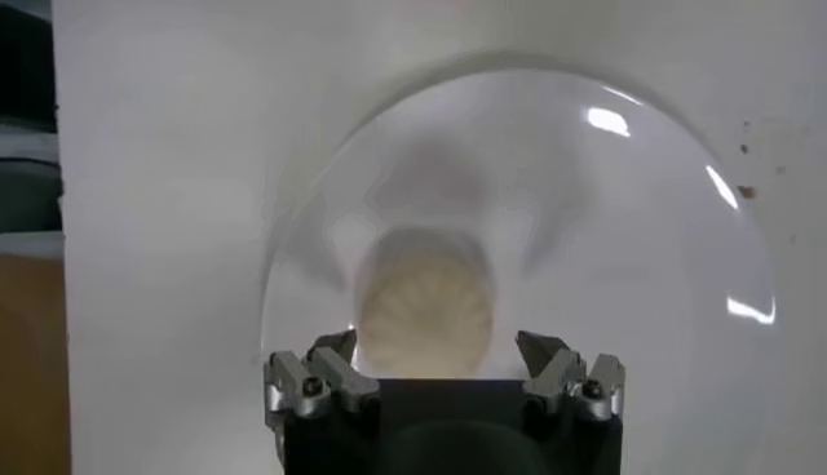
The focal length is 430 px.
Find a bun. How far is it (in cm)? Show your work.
Pixel: (427, 311)
Edges: (361, 315), (491, 315)
Size in the image = 491 - 361 = 130 px
Actual size: about 8.2 cm
Depth = focal length * actual size / size in the image = 430 * 8.2 / 130 = 27.1 cm
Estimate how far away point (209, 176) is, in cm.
27.1
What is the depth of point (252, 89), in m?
0.27
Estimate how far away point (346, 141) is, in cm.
27.6
